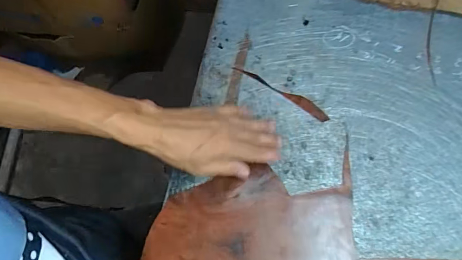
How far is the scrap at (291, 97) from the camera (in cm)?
50.1
